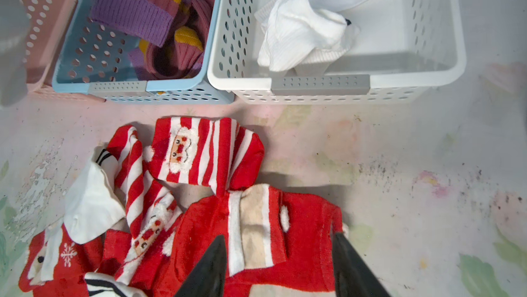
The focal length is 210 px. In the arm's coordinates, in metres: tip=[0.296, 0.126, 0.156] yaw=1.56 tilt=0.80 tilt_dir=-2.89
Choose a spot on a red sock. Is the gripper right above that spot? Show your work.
Red sock: pixel (295, 230)
Spot straight below the gripper: (307, 214)
Error right in the image ≈ -0.014 m
Error up in the image ≈ -0.015 m
Image right, in the arm's axes = (cos(yaw), sin(yaw)) = (cos(1.56), sin(1.56)) = (0.011, 1.000)
Image up, in the arm's axes = (-sin(yaw), cos(yaw)) = (-1.000, 0.011)
Move = error right * image right + error up * image up = -0.014 * (0.011, 1.000) + (-0.015) * (-1.000, 0.011) = (0.015, -0.014) m
Goal = tip + move = (0.296, 0.126) + (0.015, -0.014) = (0.311, 0.112) m
Distance to move = sqrt(0.015^2 + (-0.014)^2) = 0.021 m
Lined up (within 0.02 m)? 0.021 >= 0.02, so no
